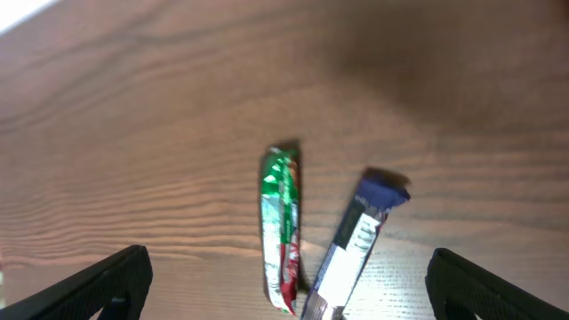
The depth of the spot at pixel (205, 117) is 0.290 m.
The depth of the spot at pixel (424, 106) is 0.215 m.
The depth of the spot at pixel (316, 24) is 0.246 m.
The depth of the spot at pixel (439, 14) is 0.211 m.
